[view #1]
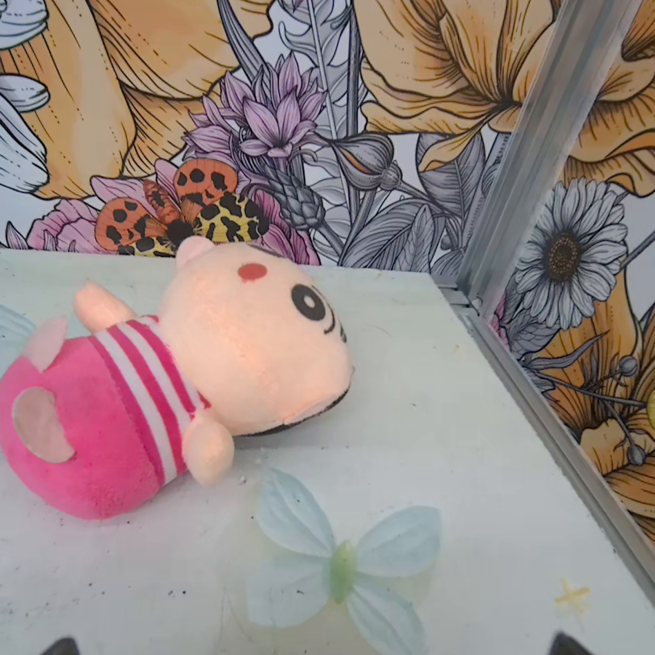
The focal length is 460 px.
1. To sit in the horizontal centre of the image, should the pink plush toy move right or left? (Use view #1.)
right
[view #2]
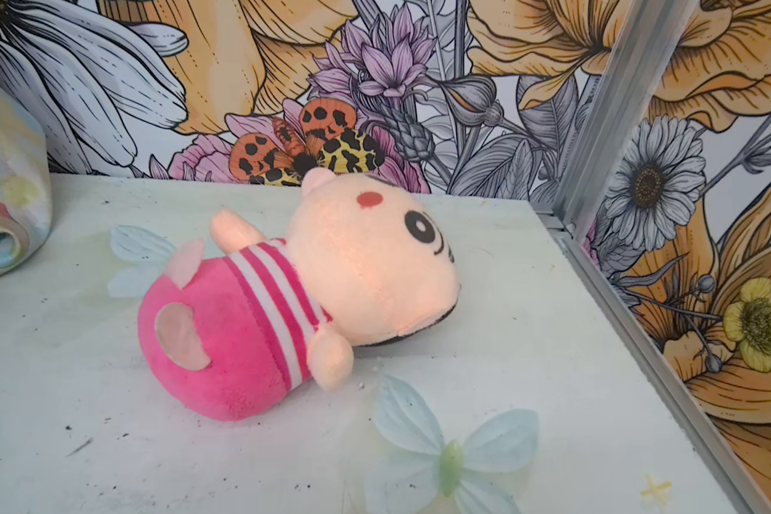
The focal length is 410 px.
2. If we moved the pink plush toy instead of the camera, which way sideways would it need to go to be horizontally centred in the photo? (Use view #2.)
right
